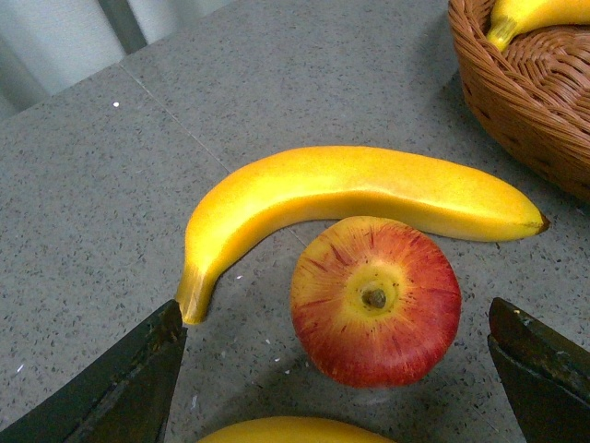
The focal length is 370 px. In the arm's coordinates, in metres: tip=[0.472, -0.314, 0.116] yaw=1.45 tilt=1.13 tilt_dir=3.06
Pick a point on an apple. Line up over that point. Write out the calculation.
Apple: at (376, 301)
Where the gripper would land: (327, 340)
Error right in the image ~ 0.018 m
Error up in the image ~ 0.012 m
Image right, in the arm's axes = (cos(yaw), sin(yaw)) = (cos(1.45), sin(1.45)) = (0.121, 0.993)
Image up, in the arm's axes = (-sin(yaw), cos(yaw)) = (-0.993, 0.121)
Move = error right * image right + error up * image up = 0.018 * (0.121, 0.993) + 0.012 * (-0.993, 0.121) = (-0.010, 0.019) m
Target = tip + move = (0.472, -0.314) + (-0.010, 0.019) = (0.462, -0.295) m
Distance to move = sqrt((-0.010)**2 + 0.019**2) = 0.021 m
Lined up to begin with (within 0.02 m)? 0.021 >= 0.02, so no
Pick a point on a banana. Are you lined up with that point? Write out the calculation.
Banana: at (359, 188)
Where the gripper would land: (327, 340)
Error right in the image ~ 0.019 m
Error up in the image ~ 0.081 m
Image right, in the arm's axes = (cos(yaw), sin(yaw)) = (cos(1.45), sin(1.45)) = (0.121, 0.993)
Image up, in the arm's axes = (-sin(yaw), cos(yaw)) = (-0.993, 0.121)
Move = error right * image right + error up * image up = 0.019 * (0.121, 0.993) + 0.081 * (-0.993, 0.121) = (-0.078, 0.029) m
Target = tip + move = (0.472, -0.314) + (-0.078, 0.029) = (0.394, -0.285) m
Distance to move = sqrt((-0.078)**2 + 0.029**2) = 0.083 m
Lined up (within 0.02 m)? 0.083 >= 0.02, so no
